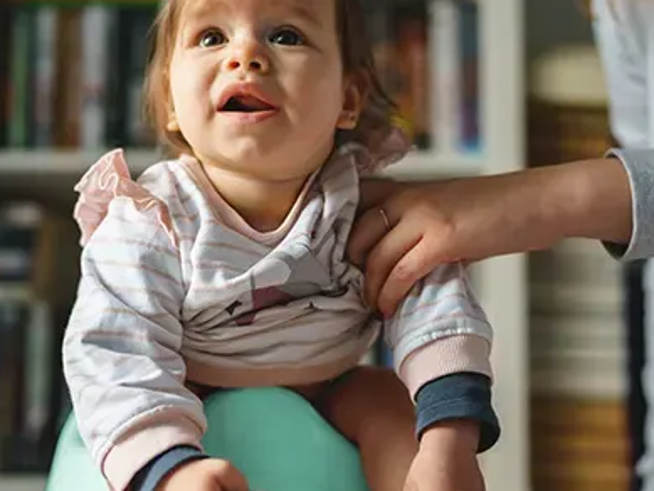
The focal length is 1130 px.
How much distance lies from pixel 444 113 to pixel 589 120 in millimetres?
194

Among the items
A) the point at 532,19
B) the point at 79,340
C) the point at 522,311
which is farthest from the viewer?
the point at 532,19

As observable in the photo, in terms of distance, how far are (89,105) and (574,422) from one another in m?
0.78

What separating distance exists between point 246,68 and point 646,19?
0.53m

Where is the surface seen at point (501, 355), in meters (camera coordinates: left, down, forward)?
(-0.22, 0.14, 1.47)

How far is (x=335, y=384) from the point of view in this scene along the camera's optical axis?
84 centimetres

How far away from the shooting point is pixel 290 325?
78 centimetres

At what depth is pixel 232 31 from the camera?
785mm

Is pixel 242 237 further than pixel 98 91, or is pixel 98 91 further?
pixel 98 91

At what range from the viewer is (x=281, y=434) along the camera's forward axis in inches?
29.5

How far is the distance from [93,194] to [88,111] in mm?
789

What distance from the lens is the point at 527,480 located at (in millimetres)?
1456

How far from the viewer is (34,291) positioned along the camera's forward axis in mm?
1527

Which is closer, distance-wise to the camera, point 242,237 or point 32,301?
point 242,237

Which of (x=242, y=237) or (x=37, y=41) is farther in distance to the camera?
(x=37, y=41)

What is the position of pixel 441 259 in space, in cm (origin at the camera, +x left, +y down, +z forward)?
(-8, 1, 76)

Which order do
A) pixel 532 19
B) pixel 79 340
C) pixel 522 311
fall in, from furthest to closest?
pixel 532 19, pixel 522 311, pixel 79 340

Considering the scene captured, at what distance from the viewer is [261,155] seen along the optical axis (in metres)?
0.77

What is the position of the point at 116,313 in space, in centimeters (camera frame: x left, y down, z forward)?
(13, 4, 71)

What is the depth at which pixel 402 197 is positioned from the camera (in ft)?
2.63

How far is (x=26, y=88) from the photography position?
61.1 inches

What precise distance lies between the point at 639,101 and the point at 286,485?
0.67 m

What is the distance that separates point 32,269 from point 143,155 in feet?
0.73
